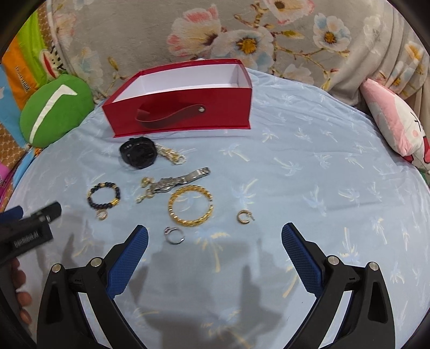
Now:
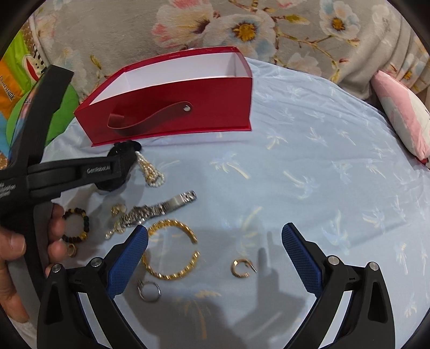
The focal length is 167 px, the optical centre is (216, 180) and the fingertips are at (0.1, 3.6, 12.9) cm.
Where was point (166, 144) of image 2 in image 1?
[183, 136]
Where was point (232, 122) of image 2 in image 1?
[235, 122]
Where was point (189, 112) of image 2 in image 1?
[203, 112]
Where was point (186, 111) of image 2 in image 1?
[201, 112]
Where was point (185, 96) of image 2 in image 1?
[198, 100]
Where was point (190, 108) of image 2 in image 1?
[204, 110]
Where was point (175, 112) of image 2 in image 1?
[192, 112]
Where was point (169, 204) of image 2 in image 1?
[189, 177]
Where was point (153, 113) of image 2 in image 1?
[174, 112]
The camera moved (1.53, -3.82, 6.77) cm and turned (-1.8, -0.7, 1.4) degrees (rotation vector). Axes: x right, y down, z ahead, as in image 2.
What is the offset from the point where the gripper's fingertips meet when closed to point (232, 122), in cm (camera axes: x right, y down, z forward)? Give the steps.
Match in image 1: (235, 122)
Lens distortion: small
Without the rotation = (235, 122) rotated by (1.8, 0.7, -1.4) degrees = (236, 115)
Shift in y = 115 − 122 = -7 px, too small to triangulate
Estimated depth ≈ 25.2 cm
Right of the camera ≈ 2.6 cm
Down from the camera ≈ -9.1 cm
From the fingertips = (right, down, depth) − fingertips = (2.6, -9.1, 25.2) − (0.1, 3.6, 12.9) = (2.5, -12.7, 12.3) cm
Would closing now pinch that exact spot? no
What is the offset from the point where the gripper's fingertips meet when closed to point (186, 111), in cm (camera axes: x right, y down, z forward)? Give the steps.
Match in image 1: (201, 112)
Lens distortion: small
Without the rotation = (201, 112) rotated by (1.8, 0.7, -1.4) degrees = (201, 106)
Shift in x = 201 − 186 = 15 px
Pixels from centre = 201 − 216 = -15 px
Depth = (focal length × move right − pixels from centre × move ahead) / shift = (167 × 1.53 − (-15) × 6.77) / 15 = (255.51 − (-101.55)) / 15 = 357.06 / 15 = 23.8 cm
Right of the camera ≈ -4.5 cm
Down from the camera ≈ -10.6 cm
From the fingertips = (right, down, depth) − fingertips = (-4.5, -10.6, 23.8) − (0.1, 3.6, 12.9) = (-4.6, -14.2, 10.9) cm
Would closing now pinch that exact spot? no
